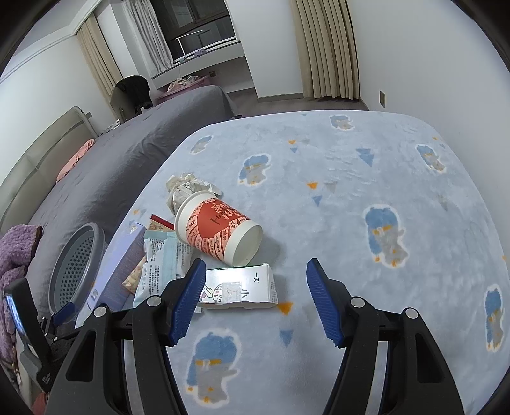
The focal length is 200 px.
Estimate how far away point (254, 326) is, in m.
0.17
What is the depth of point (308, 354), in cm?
14.3
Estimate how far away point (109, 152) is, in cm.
75.9
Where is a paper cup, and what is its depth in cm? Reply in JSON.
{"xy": [207, 223], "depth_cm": 19.5}
